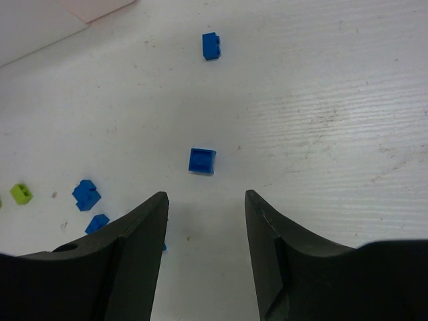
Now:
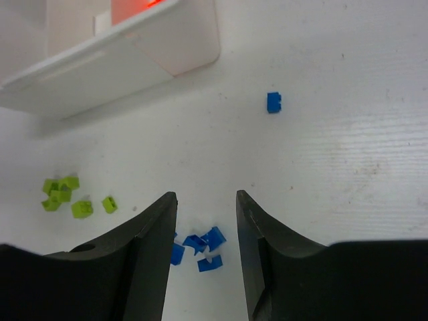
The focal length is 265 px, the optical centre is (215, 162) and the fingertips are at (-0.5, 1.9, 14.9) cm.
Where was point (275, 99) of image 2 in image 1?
[212, 42]
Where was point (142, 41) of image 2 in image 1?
out of view
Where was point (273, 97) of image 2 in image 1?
[209, 40]
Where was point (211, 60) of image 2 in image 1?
[131, 1]
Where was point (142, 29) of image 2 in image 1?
out of view
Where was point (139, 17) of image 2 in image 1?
out of view
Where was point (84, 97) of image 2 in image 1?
out of view
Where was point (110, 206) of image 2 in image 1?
[22, 196]
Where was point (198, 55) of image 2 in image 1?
out of view
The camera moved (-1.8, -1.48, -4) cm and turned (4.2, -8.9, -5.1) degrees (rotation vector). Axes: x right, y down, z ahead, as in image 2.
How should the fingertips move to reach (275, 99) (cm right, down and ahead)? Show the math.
Same point in image 1: (212, 42)
Lens distortion: small
With the camera's turn undone = (212, 42) rotated by (-4.2, 8.9, 5.1) degrees = (263, 65)
Parallax in y = 65 − 99 = -34 px
Pixels from centre = 65 − 162 = -97 px
Depth = (focal length × move down − pixels from centre × move ahead) ÷ parallax = (265 × (-1.48) − (-97) × (-4)) ÷ (-34) = (-392.2 − 388) ÷ (-34) = -780.2 ÷ (-34) = 22.9 cm
Right of the camera = (x − centre x) × depth ÷ focal length = (275 − 215) × 22.9 ÷ 265 = 5.2 cm
Down from the camera = (y − centre y) × depth ÷ focal length = (99 − 162) × 22.9 ÷ 265 = -5.4 cm
Offset = (right, down, depth) − fingertips = (5.2, -5.4, 22.9) − (-0.5, 1.9, 14.9) = (5.7, -7.3, 8.0) cm
Between the fingers? no
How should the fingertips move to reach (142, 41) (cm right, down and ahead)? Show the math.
Same point in image 1: out of view, so can't triangulate
Depth by eye ≈ 21.2 cm
Right of the camera = (x − centre x) × depth ÷ focal length = (142 − 215) × 21.2 ÷ 265 = -5.8 cm
Down from the camera = (y − centre y) × depth ÷ focal length = (41 − 162) × 21.2 ÷ 265 = -9.7 cm
Offset = (right, down, depth) − fingertips = (-5.8, -9.7, 21.2) − (-0.5, 1.9, 14.9) = (-5.3, -11.6, 6.3) cm
Between the fingers? no
